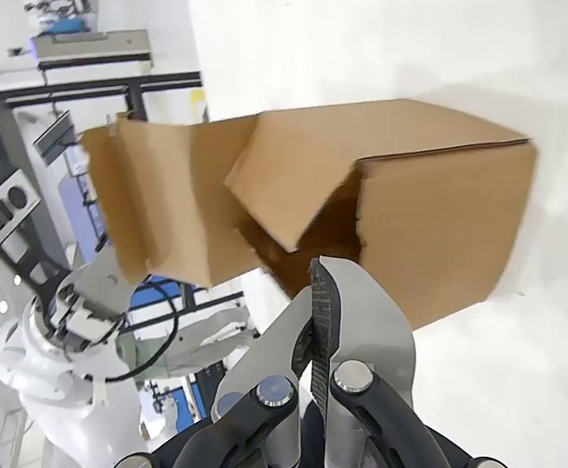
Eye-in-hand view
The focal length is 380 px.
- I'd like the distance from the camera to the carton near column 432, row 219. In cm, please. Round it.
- 14 centimeters
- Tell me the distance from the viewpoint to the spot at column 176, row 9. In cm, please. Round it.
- 281 centimeters
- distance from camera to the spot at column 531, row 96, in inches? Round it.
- 6 inches
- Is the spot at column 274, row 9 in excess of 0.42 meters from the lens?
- no
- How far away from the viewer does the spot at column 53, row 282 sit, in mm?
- 347 millimeters
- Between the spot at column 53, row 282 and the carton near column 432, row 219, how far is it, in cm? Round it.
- 33 centimeters
